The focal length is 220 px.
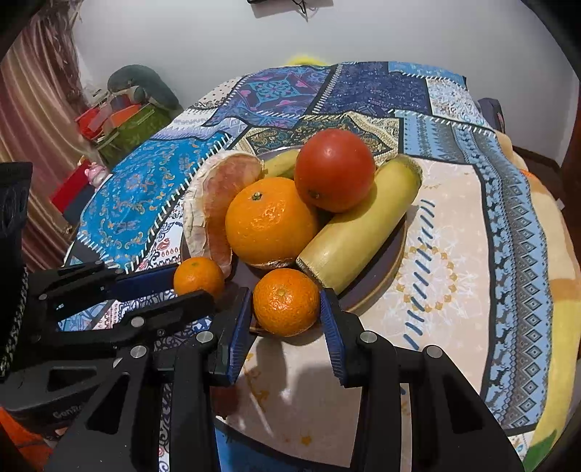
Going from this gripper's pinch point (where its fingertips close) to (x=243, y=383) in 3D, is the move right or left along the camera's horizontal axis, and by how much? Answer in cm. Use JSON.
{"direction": "left", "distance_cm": 2.7}

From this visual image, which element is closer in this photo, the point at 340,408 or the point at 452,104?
the point at 340,408

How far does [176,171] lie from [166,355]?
306 mm

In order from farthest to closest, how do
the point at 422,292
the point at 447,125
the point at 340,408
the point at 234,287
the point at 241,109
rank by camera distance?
the point at 241,109, the point at 447,125, the point at 234,287, the point at 422,292, the point at 340,408

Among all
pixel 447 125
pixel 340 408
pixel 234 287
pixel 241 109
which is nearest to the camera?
pixel 340 408

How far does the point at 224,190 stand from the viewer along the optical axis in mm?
165

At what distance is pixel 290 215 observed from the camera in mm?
137

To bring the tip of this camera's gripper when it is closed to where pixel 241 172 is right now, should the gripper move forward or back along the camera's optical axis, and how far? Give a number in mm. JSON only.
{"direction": "forward", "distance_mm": 43}

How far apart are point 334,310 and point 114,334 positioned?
10.2 centimetres

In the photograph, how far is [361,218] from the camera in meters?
0.129

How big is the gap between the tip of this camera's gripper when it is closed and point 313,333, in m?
0.031

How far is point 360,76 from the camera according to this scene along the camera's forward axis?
36.4cm

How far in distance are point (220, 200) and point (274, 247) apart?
0.199 feet

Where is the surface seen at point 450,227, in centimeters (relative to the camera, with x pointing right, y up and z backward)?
(14.2, 1.1, -15.3)

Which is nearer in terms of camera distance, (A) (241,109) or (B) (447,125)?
(B) (447,125)

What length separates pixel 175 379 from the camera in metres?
0.055

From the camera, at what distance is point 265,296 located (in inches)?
4.43

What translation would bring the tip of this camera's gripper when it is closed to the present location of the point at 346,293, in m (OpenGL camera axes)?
(0.039, 0.003, -0.008)

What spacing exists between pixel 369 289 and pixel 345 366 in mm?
71

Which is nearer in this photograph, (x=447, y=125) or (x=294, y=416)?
(x=294, y=416)

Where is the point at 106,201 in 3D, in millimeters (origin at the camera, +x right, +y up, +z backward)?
(-290, 65, -280)

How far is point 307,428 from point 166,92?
1682 mm

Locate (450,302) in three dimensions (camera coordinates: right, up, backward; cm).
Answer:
(12.0, -4.4, -12.4)

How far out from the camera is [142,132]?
1117 millimetres

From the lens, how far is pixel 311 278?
0.133m

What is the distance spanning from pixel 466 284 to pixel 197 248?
205mm

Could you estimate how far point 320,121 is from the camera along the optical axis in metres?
0.311
